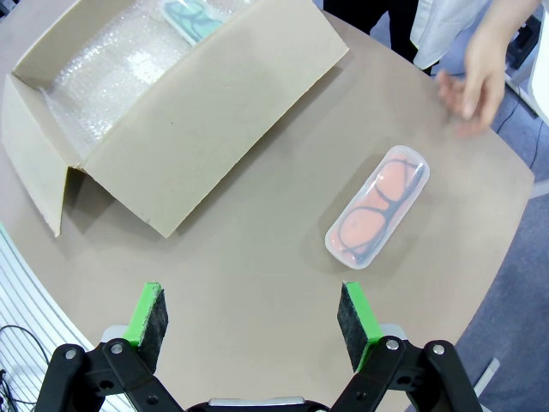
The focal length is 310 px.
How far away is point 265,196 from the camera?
36.8cm

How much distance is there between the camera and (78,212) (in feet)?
1.228

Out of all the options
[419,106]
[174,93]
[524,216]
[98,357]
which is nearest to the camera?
[98,357]

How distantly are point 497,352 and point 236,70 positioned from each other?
1562 millimetres

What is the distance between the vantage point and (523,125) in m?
1.259

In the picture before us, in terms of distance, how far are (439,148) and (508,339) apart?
1.336 metres

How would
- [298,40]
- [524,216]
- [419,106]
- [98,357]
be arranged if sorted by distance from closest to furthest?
[98,357]
[298,40]
[419,106]
[524,216]

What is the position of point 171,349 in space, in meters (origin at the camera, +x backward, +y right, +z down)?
(-0.344, -0.128, 0.170)

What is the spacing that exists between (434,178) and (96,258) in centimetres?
45.5

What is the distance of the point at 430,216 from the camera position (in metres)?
0.359

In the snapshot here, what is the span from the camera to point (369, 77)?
39.0 cm

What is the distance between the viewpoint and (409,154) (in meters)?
0.364

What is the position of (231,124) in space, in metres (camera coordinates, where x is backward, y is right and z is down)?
(-0.333, -0.048, -0.097)

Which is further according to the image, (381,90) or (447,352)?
(381,90)

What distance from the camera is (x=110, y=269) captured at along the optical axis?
361 mm

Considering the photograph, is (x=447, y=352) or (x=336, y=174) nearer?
(x=447, y=352)

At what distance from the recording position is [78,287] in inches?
14.14

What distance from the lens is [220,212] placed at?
0.367 meters

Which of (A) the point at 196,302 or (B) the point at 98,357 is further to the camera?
(A) the point at 196,302

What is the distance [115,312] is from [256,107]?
31.1 centimetres

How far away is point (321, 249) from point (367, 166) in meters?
0.117

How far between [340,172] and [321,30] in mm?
185

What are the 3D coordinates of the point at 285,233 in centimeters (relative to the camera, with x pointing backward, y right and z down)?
(-36.1, 1.2, 2.5)
